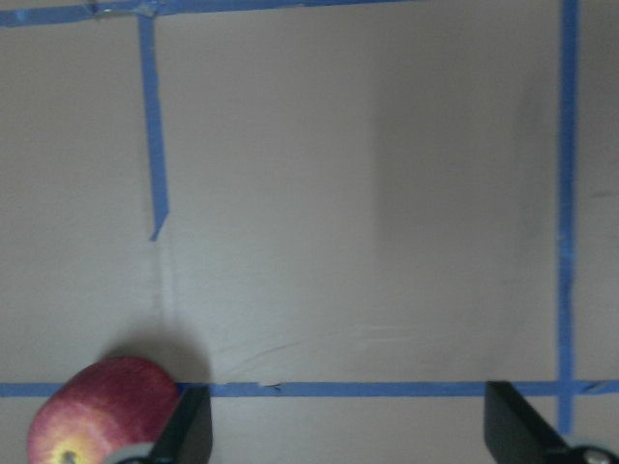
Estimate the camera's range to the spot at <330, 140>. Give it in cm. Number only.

26.6

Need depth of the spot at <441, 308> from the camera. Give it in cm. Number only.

27.6

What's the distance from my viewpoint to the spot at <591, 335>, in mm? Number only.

272

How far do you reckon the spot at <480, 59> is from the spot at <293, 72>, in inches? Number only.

4.2

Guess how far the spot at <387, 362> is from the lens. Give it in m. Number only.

0.283

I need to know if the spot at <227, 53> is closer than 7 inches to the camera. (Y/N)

N

